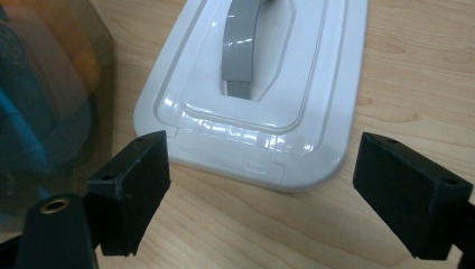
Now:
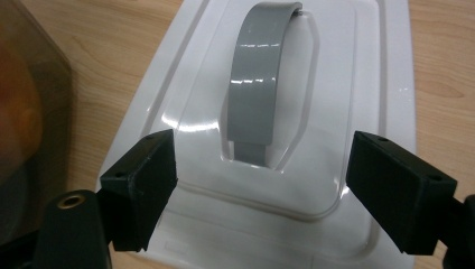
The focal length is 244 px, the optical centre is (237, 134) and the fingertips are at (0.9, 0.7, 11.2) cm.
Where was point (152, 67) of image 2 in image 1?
[171, 37]
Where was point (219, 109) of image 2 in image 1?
[218, 64]
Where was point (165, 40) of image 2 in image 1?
[180, 18]
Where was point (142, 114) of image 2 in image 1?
[163, 70]
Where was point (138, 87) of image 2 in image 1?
[160, 52]
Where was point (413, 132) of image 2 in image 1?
[358, 77]
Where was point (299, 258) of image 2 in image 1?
[270, 156]
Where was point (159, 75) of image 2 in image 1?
[176, 42]
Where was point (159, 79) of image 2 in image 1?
[176, 44]
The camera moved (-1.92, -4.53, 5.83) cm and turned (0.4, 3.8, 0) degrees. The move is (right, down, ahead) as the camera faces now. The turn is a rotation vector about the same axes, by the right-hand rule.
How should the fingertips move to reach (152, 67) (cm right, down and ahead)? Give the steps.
In image 1: (171, 37)
Lens distortion: small
Corrected for the turn = (171, 37) rotated by (-0.4, -3.8, 0) degrees = (154, 37)
Disparity in y = 37 - 67 = -30 px
Pixels from centre = 37 - 134 = -97 px
Depth = (focal length * move down - pixels from centre * move ahead) / disparity = (244 * (-4.53) - (-97) * 5.83) / (-30) = (-1105.32 - (-565.51)) / (-30) = -539.81 / (-30) = 18.0 cm
Right of the camera = (x - centre x) * depth / focal length = (152 - 237) * 18.0 / 244 = -6.3 cm
Down from the camera = (y - centre y) * depth / focal length = (67 - 134) * 18.0 / 244 = -4.9 cm
Offset = (right, down, depth) - fingertips = (-6.3, -4.9, 18.0) - (0.9, 0.7, 11.2) = (-7.2, -5.6, 6.8) cm
Between the fingers? no
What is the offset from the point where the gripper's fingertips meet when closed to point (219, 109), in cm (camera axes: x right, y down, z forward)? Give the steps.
In image 1: (218, 64)
Lens distortion: small
Corrected for the turn = (218, 64) rotated by (-0.4, -3.8, 0) degrees = (202, 65)
Disparity in y = 65 - 109 = -44 px
Pixels from centre = 65 - 134 = -69 px
Depth = (focal length * move down - pixels from centre * move ahead) / disparity = (244 * (-4.53) - (-69) * 5.83) / (-44) = (-1105.32 - (-402.27)) / (-44) = -703.05 / (-44) = 16.0 cm
Right of the camera = (x - centre x) * depth / focal length = (219 - 237) * 16.0 / 244 = -1.2 cm
Down from the camera = (y - centre y) * depth / focal length = (109 - 134) * 16.0 / 244 = -1.6 cm
Offset = (right, down, depth) - fingertips = (-1.2, -1.6, 16.0) - (0.9, 0.7, 11.2) = (-2.1, -2.3, 4.8) cm
Between the fingers? no
